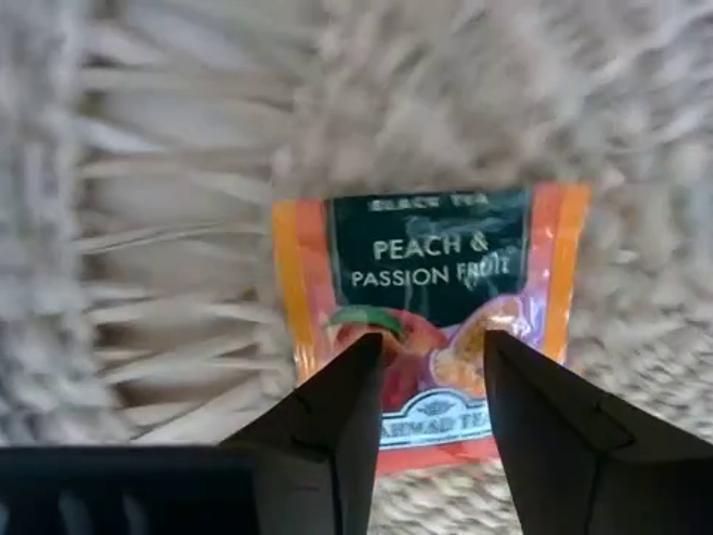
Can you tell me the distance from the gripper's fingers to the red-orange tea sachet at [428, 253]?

~2.5 cm

